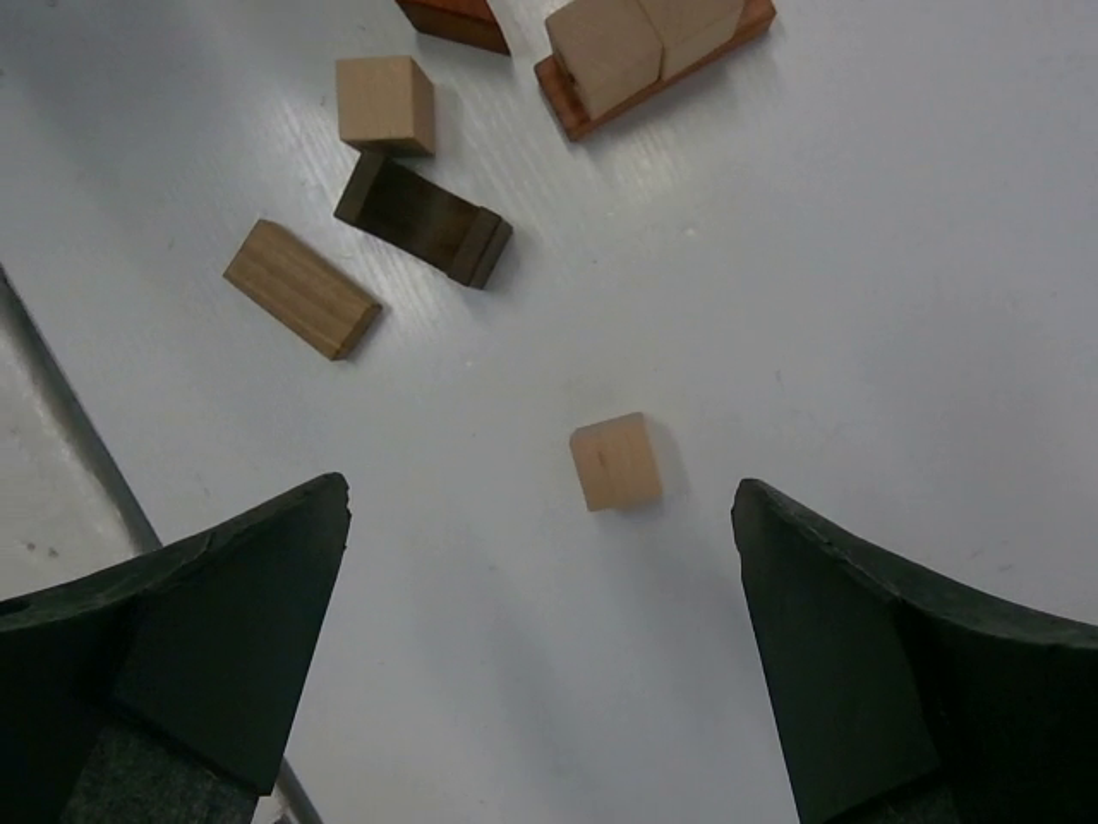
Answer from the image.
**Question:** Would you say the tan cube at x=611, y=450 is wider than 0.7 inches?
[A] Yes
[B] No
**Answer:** A

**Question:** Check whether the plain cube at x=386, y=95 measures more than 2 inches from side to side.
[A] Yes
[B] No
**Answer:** B

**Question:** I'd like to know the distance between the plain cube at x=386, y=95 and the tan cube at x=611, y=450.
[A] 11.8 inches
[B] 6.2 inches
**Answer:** B

